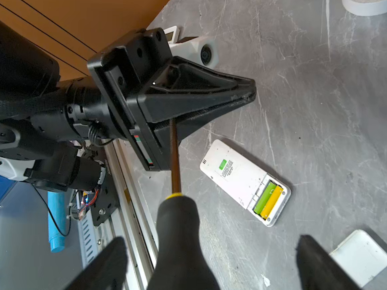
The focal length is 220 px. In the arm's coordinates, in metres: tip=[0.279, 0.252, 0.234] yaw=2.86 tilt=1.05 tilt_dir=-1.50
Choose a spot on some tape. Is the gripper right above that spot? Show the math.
Tape: pixel (379, 4)
Going straight down, the gripper lands at: (208, 247)
Gap right in the picture ≈ 0.154 m
Gap up in the picture ≈ 0.271 m
Picture right, in the arm's axes = (cos(yaw), sin(yaw)) = (cos(2.86), sin(2.86)) = (-0.961, 0.278)
Picture up, in the arm's axes = (-sin(yaw), cos(yaw)) = (-0.278, -0.961)
Move = gap right × picture right + gap up × picture up = 0.154 × (-0.961, 0.278) + 0.271 × (-0.278, -0.961) = (-0.223, -0.218) m
Goal = tip + move = (0.279, 0.252) + (-0.223, -0.218) = (0.056, 0.034) m
Distance to move = √((-0.223)² + (-0.218)²) = 0.312 m
Lined up (within 0.02 m)? 0.312 ≥ 0.02, so no
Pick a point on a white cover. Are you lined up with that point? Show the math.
White cover: pixel (361, 256)
Going straight down, the gripper lands at: (208, 247)
Gap right in the picture ≈ 0.055 m
Gap up in the picture ≈ -0.009 m
Picture right, in the arm's axes = (cos(yaw), sin(yaw)) = (cos(2.86), sin(2.86)) = (-0.961, 0.278)
Picture up, in the arm's axes = (-sin(yaw), cos(yaw)) = (-0.278, -0.961)
Move = gap right × picture right + gap up × picture up = 0.055 × (-0.961, 0.278) + (-0.009) × (-0.278, -0.961) = (-0.050, 0.024) m
Goal = tip + move = (0.279, 0.252) + (-0.050, 0.024) = (0.229, 0.276) m
Distance to move = √((-0.050)² + 0.024²) = 0.055 m
Lined up (within 0.02 m)? 0.055 ≥ 0.02, so no
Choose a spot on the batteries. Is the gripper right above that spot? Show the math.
Batteries: pixel (269, 202)
Going straight down, the gripper lands at: (208, 247)
Gap right in the picture ≈ -0.032 m, after correcting for the viewing angle (in raw pixels, the point is right of the landing spot)
Gap up in the picture ≈ 0.046 m
Picture right, in the arm's axes = (cos(yaw), sin(yaw)) = (cos(2.86), sin(2.86)) = (-0.961, 0.278)
Picture up, in the arm's axes = (-sin(yaw), cos(yaw)) = (-0.278, -0.961)
Move = gap right × picture right + gap up × picture up = -0.032 × (-0.961, 0.278) + 0.046 × (-0.278, -0.961) = (0.018, -0.053) m
Goal = tip + move = (0.279, 0.252) + (0.018, -0.053) = (0.297, 0.199) m
Distance to move = √(0.018² + (-0.053)²) = 0.056 m
Lined up (within 0.02 m)? 0.056 ≥ 0.02, so no
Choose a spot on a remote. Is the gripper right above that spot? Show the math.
Remote: pixel (234, 174)
Going straight down, the gripper lands at: (208, 247)
Gap right in the picture ≈ -0.079 m, after correcting for the viewing angle (in raw pixels, the point is right of the landing spot)
Gap up in the picture ≈ 0.086 m
Picture right, in the arm's axes = (cos(yaw), sin(yaw)) = (cos(2.86), sin(2.86)) = (-0.961, 0.278)
Picture up, in the arm's axes = (-sin(yaw), cos(yaw)) = (-0.278, -0.961)
Move = gap right × picture right + gap up × picture up = -0.079 × (-0.961, 0.278) + 0.086 × (-0.278, -0.961) = (0.052, -0.105) m
Goal = tip + move = (0.279, 0.252) + (0.052, -0.105) = (0.331, 0.147) m
Distance to move = √(0.052² + (-0.105)²) = 0.117 m
Lined up (within 0.02 m)? 0.117 ≥ 0.02, so no
